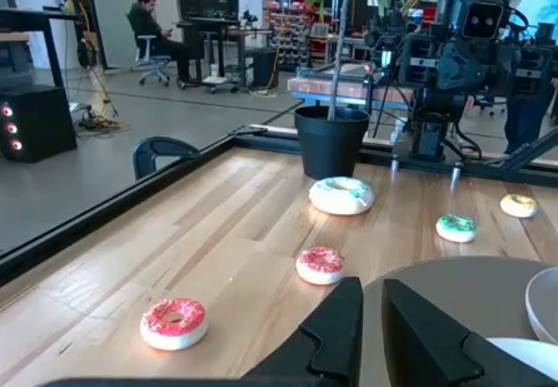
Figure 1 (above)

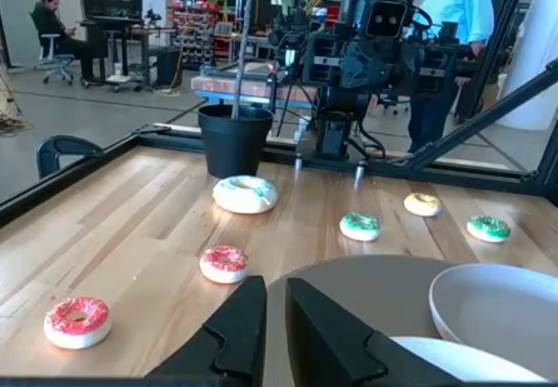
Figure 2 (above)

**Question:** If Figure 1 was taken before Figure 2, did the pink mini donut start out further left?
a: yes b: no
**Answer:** b

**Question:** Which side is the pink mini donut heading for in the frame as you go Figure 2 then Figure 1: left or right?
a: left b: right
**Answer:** b

